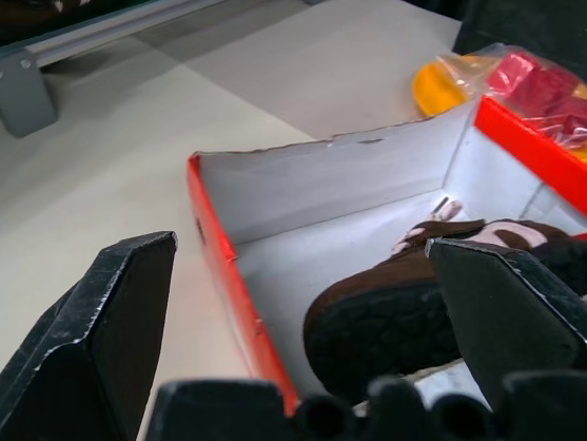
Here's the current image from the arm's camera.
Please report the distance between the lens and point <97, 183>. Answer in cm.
32.3 cm
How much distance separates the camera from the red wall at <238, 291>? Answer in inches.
6.6 in
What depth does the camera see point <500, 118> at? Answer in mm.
278 mm
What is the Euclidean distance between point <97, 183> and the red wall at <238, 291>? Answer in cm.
21.3 cm
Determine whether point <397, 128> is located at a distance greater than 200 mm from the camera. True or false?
true
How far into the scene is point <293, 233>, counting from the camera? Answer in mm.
295 mm
